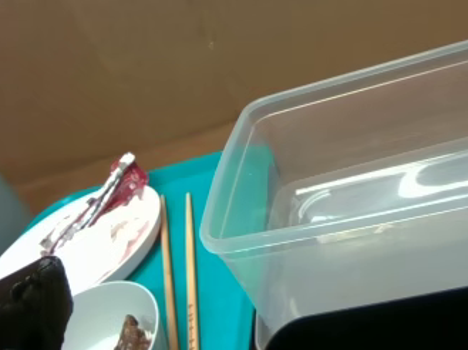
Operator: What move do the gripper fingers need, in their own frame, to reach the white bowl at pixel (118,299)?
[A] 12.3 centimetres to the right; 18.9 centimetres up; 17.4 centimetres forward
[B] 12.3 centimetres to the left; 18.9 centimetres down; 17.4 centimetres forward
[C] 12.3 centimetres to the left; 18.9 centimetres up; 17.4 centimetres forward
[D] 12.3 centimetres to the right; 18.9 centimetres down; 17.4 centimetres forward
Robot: B
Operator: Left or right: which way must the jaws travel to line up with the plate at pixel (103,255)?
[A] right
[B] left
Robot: B
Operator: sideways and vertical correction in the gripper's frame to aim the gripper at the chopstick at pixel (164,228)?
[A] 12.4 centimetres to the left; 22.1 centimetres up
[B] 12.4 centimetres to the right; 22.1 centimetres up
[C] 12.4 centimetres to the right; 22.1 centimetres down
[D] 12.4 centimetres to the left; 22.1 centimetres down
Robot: D
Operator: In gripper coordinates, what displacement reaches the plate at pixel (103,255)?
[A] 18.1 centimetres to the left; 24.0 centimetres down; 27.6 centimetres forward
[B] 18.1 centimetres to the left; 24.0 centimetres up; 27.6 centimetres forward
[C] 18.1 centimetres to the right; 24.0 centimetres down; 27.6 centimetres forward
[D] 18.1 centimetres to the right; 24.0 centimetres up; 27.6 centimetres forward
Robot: A
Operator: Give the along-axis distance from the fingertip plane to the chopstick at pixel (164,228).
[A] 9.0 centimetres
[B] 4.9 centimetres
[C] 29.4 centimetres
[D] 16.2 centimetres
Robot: C
